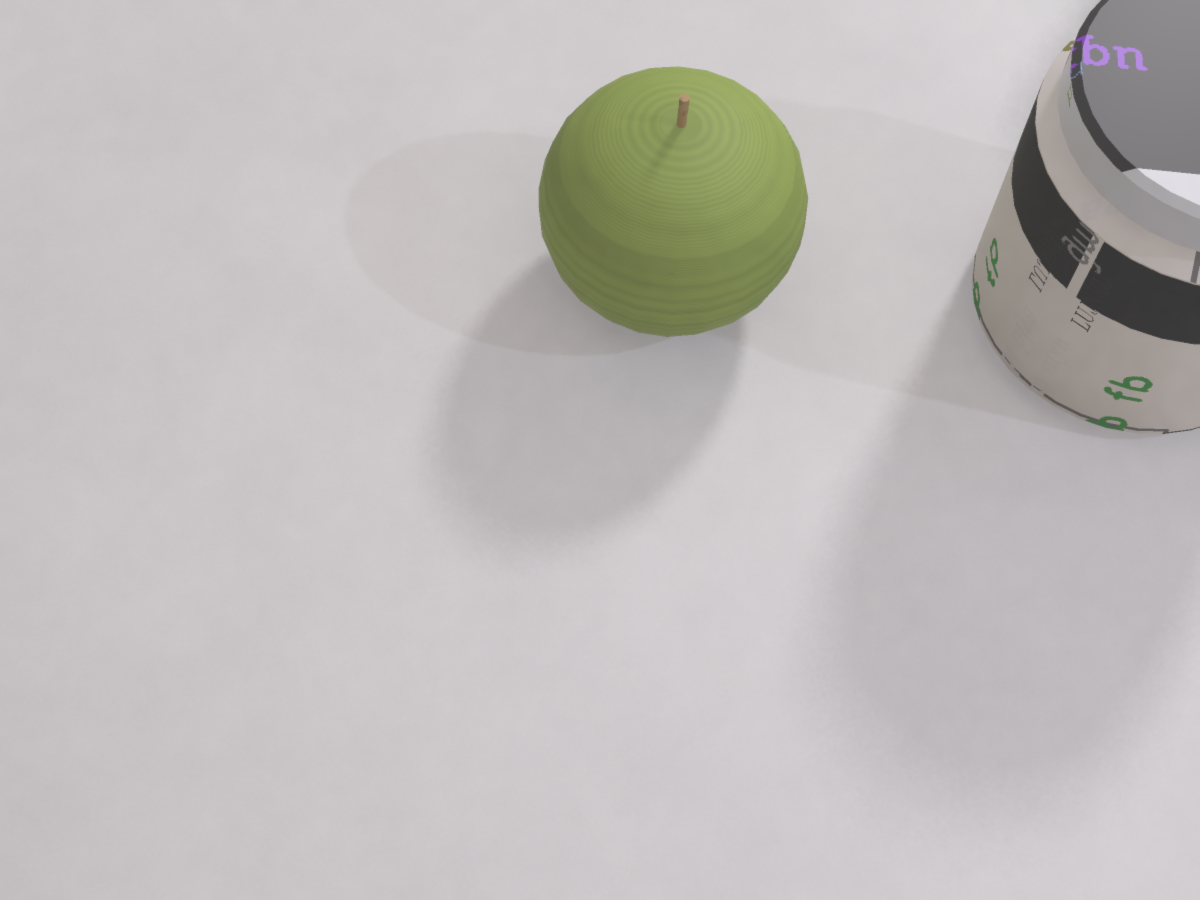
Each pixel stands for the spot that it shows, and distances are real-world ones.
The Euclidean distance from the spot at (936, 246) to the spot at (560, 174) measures 122 millimeters.
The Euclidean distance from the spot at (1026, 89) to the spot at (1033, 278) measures 110 millimeters.
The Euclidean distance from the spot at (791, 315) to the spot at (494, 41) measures 130 millimeters.
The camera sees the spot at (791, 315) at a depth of 479 millimeters.
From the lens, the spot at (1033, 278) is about 435 millimeters away.
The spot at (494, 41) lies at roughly 523 millimeters from the camera.
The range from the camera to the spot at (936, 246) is 492 millimeters.
